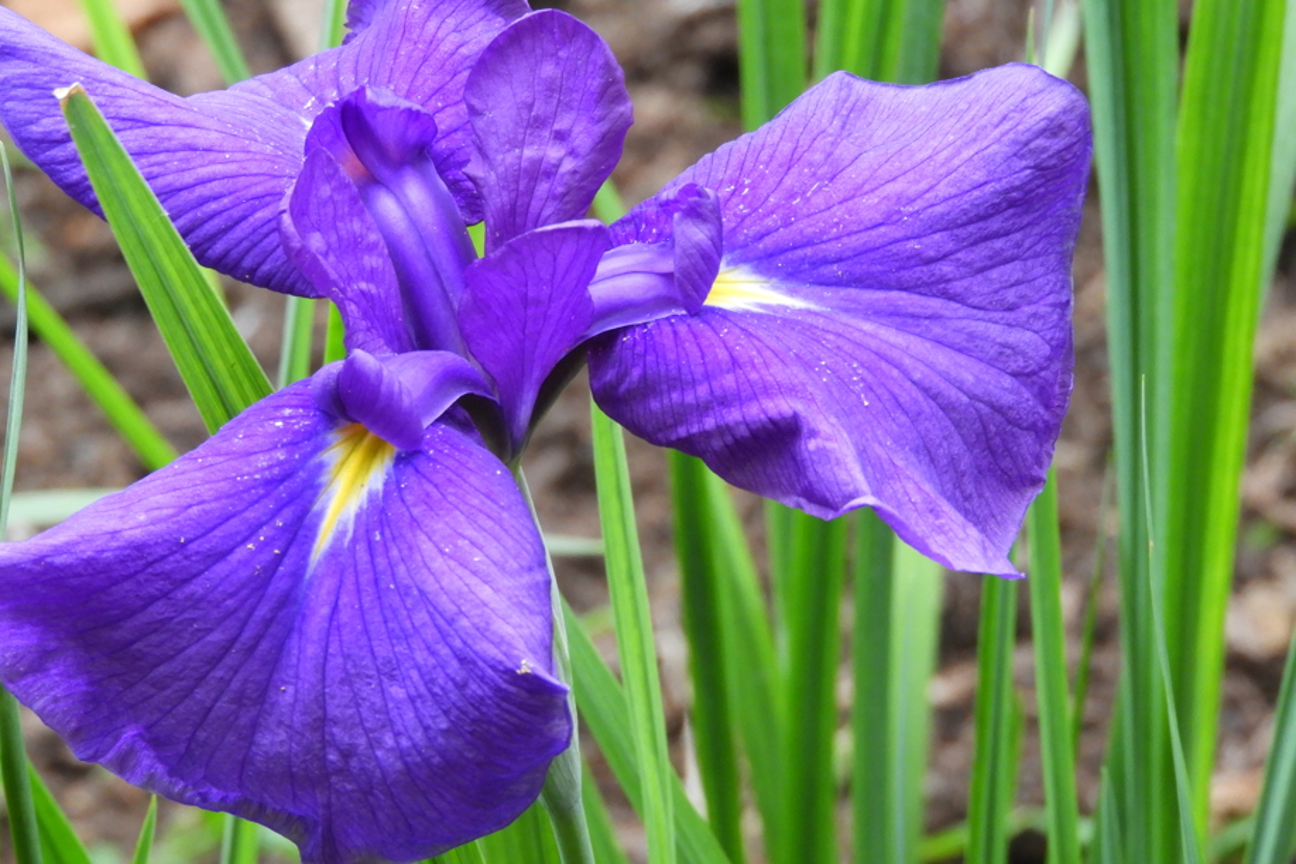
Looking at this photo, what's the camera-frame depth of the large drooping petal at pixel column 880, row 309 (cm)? Approx. 26.2 centimeters.
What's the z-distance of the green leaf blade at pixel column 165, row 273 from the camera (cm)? Approx. 25.6 centimeters.
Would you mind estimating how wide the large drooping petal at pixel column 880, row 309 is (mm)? Approx. 61 millimeters.
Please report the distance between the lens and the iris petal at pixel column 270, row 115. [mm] Approx. 290 millimeters.
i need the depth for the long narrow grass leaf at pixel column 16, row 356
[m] Approx. 0.268 meters.
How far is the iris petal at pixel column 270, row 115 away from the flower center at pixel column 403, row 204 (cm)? Approx. 2.7 centimeters.
